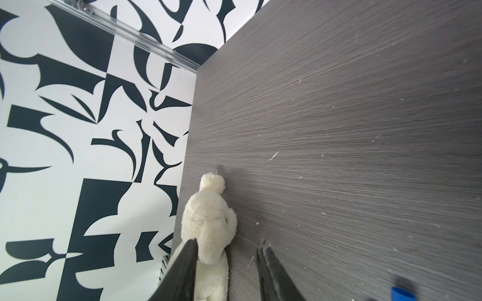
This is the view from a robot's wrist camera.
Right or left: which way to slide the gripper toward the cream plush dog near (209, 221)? left
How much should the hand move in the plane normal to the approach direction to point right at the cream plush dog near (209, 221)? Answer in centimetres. 3.9 left / 13.5 down
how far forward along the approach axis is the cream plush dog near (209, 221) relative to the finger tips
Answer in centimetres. 14.2
